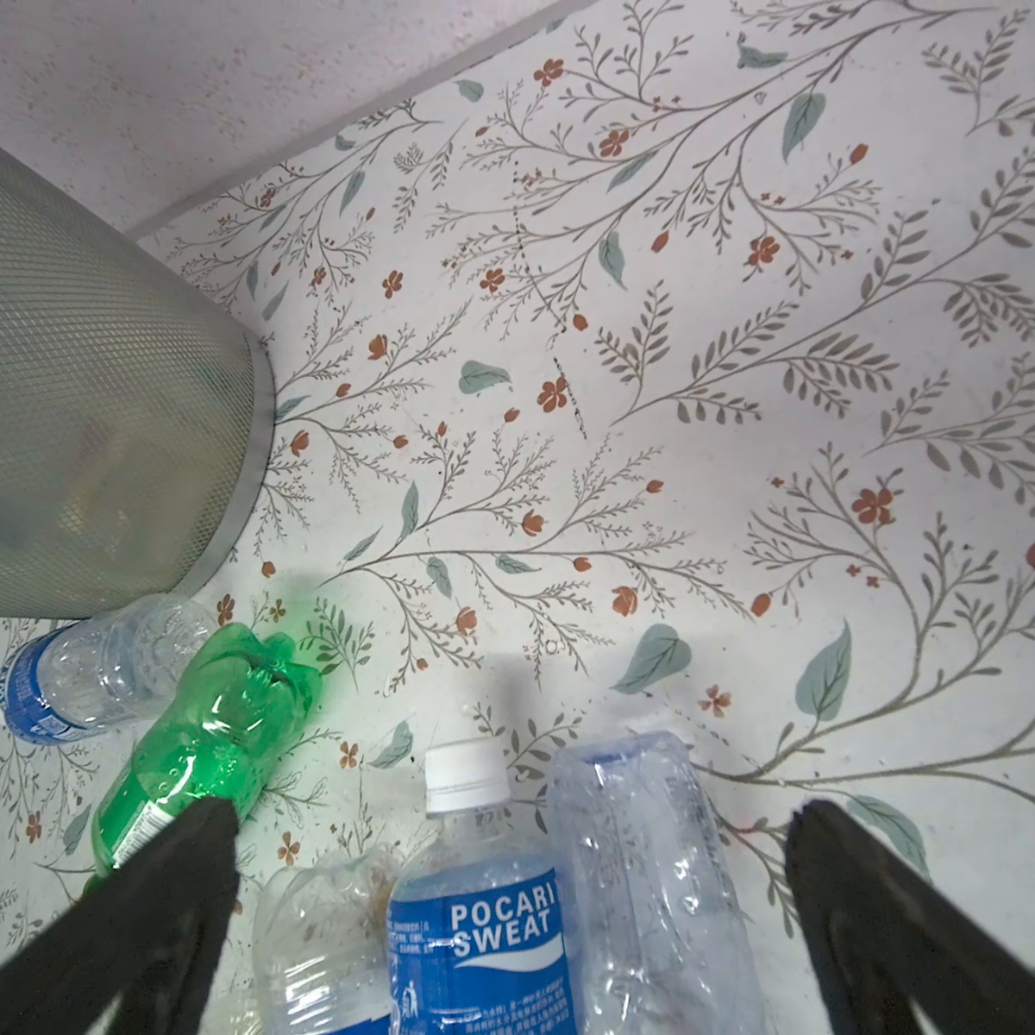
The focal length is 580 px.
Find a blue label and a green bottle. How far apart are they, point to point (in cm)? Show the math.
Blue label: pixel (479, 968), depth ≈ 17.6 cm
Green bottle: pixel (232, 720), depth ≈ 27.6 cm
Gap in the image plane ≈ 12.9 cm
Depth gap = 27.6 - 17.6 = 10.0 cm
Distance = sqrt(gap in the image plane^2 + depth gap^2) = sqrt(12.9^2 + 10.0^2) = 16.3 cm
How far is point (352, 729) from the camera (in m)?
0.294
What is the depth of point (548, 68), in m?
0.345
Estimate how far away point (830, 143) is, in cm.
25.3
